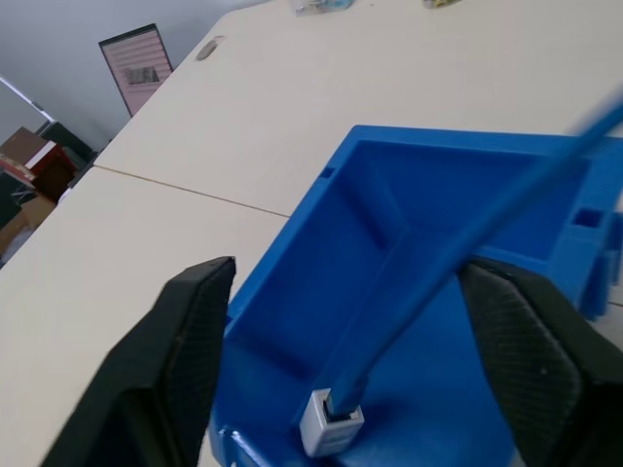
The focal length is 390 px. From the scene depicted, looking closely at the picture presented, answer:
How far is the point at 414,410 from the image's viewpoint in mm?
183

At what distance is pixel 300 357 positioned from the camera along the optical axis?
205mm

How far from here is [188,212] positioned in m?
0.42

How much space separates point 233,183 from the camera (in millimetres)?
411

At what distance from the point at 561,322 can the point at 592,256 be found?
0.245 feet

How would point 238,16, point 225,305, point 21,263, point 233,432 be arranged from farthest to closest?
1. point 238,16
2. point 21,263
3. point 233,432
4. point 225,305

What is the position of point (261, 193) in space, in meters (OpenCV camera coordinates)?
(-0.044, -0.039, 0.375)

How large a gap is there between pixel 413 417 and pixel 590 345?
0.14 meters

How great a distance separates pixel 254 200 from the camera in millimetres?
374

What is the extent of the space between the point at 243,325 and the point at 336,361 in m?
0.07

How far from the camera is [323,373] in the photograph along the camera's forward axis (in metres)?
0.22

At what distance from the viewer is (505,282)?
0.252ft

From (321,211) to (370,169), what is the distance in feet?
0.13

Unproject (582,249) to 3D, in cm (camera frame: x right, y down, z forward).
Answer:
(9.0, 0.5, 12.4)

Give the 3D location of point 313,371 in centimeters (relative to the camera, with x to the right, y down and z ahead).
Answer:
(0.4, 7.7, 21.3)

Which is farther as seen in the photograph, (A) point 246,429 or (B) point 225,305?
(A) point 246,429

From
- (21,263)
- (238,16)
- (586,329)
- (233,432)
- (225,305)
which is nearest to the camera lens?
(586,329)

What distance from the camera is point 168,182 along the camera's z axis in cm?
48.7

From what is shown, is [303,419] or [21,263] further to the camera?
[21,263]

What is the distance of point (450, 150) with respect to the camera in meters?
0.17

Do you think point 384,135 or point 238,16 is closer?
point 384,135

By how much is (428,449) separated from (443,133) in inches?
5.73

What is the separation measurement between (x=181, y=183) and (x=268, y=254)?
316 mm
